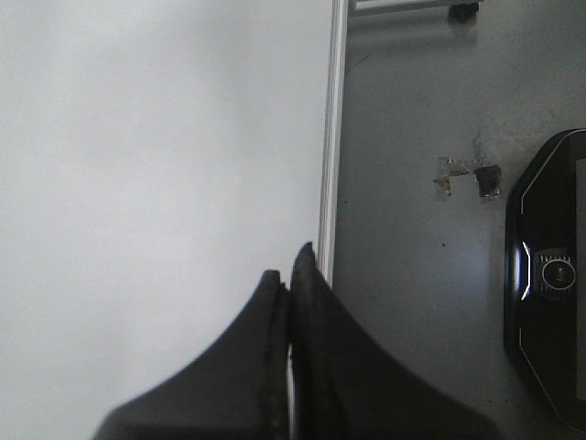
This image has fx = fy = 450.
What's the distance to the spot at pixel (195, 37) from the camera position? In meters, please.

around 0.377 meters

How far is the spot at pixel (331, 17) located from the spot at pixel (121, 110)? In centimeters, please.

around 19.0 centimeters

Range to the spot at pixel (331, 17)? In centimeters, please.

around 38.1 centimeters

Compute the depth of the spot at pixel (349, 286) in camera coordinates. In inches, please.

around 41.1 inches

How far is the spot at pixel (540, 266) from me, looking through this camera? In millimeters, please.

around 802 millimeters

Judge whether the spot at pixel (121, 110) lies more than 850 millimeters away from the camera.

no

